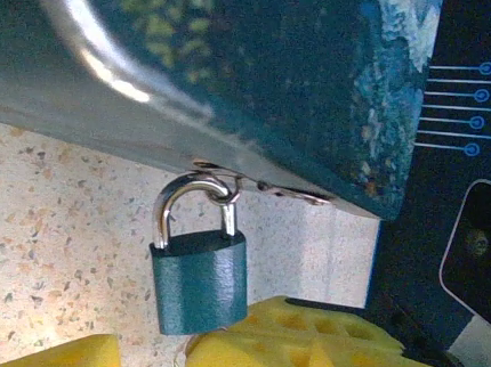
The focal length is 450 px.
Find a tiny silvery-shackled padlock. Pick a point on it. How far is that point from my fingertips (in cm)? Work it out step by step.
Where the fingertips would meet: pixel (213, 358), depth: about 9.3 cm
Tiny silvery-shackled padlock: pixel (199, 267), depth: about 10.9 cm
Forward = object depth - fingertip depth = 10.9 - 9.3 = 1.6 cm
Right of the fingertips: about -0.3 cm
Down from the fingertips: about -1.7 cm
Straight-line distance = sqrt(forward^2 + right^2 + down^2) = sqrt(1.6^2 + (-0.3)^2 + (-1.7)^2) = 2.4 cm
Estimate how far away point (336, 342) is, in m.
0.084
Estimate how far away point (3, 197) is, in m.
0.108
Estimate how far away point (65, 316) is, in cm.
13.2
